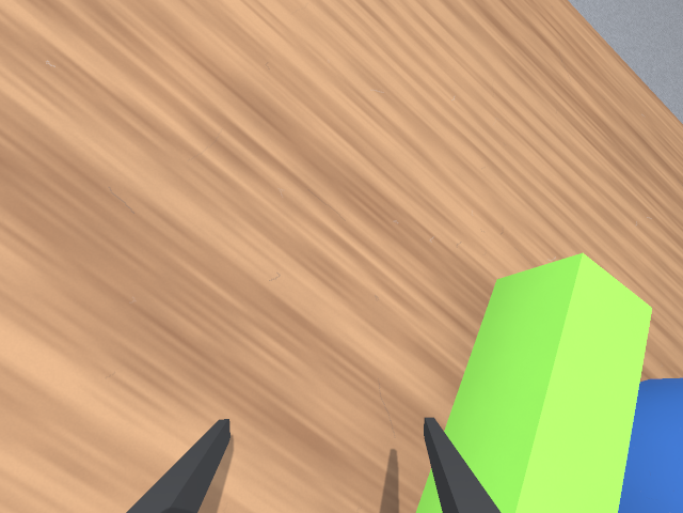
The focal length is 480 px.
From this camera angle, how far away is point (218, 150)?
197mm

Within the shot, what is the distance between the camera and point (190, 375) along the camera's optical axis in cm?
17.1

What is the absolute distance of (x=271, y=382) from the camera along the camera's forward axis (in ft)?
0.597

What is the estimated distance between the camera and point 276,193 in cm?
20.3

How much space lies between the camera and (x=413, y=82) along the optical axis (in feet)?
0.826

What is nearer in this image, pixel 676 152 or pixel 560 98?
pixel 560 98

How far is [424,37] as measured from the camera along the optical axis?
26.4 centimetres

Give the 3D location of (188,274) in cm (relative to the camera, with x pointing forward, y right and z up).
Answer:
(18.0, -5.7, -0.7)

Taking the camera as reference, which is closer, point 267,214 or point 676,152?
point 267,214

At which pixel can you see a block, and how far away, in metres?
[551,391], 0.169 metres

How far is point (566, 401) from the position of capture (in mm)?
171

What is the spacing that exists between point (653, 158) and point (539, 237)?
5.50 inches

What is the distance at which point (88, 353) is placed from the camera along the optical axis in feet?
0.526

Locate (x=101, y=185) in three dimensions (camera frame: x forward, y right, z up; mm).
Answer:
(176, -87, 26)

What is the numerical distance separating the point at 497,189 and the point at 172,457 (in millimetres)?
201

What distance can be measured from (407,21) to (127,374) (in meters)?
0.224

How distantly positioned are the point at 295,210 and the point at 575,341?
0.408ft
